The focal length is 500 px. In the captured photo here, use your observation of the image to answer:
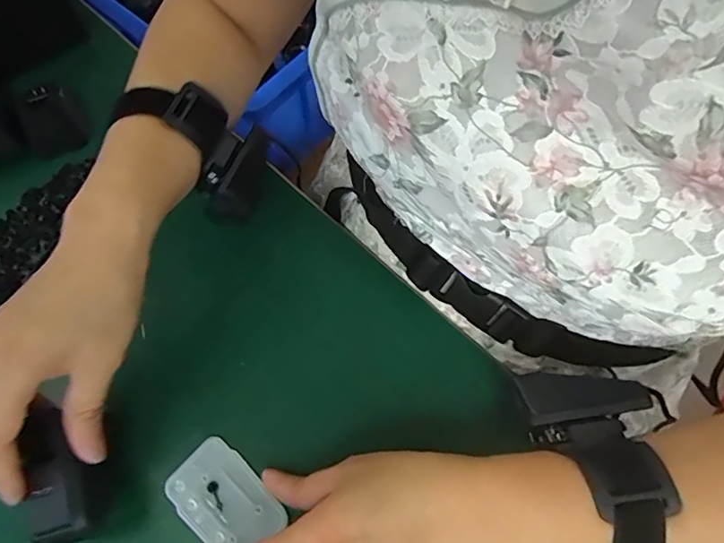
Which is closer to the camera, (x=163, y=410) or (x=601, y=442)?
(x=601, y=442)

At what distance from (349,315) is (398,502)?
0.424 feet

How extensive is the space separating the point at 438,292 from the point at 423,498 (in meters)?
0.137

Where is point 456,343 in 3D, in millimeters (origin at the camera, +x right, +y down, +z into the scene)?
(61, 47, 333)

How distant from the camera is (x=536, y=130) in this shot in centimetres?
19.4

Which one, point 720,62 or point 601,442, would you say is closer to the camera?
point 720,62

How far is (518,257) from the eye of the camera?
210 millimetres

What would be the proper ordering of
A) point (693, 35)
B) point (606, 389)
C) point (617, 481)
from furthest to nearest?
1. point (606, 389)
2. point (617, 481)
3. point (693, 35)

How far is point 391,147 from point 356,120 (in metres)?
0.026

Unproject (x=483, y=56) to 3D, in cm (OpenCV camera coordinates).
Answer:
(4.5, -8.1, 19.3)

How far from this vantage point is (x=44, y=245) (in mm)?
356

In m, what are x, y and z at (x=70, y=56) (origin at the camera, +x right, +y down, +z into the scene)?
(-0.271, -0.200, 0.443)

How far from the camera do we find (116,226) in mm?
247

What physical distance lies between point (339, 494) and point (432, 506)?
44 millimetres

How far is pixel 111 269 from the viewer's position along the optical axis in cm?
24.4

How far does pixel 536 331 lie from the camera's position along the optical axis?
0.322 m

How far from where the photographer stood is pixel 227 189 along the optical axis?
0.316m

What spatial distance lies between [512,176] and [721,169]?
61 millimetres

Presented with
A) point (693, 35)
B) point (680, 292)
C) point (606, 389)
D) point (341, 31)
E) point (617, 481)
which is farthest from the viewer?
point (606, 389)

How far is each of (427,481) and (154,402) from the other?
168 mm

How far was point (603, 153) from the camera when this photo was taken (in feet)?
0.606

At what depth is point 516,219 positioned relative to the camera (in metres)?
0.194

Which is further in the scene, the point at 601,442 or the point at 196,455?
the point at 196,455
